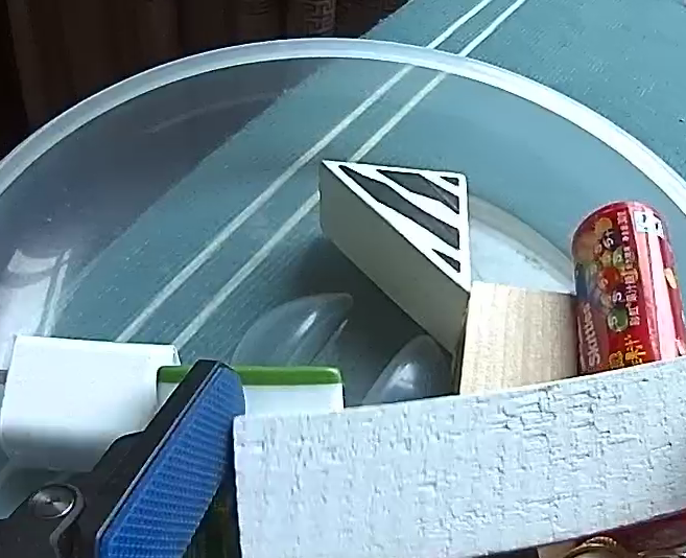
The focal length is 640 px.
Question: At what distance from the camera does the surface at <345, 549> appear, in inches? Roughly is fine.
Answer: 4

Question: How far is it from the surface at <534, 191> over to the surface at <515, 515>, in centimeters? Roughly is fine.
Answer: 13

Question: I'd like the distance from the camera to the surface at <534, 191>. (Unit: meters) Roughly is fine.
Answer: 0.20

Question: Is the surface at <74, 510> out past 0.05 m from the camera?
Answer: yes

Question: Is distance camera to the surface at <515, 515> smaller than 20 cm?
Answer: yes

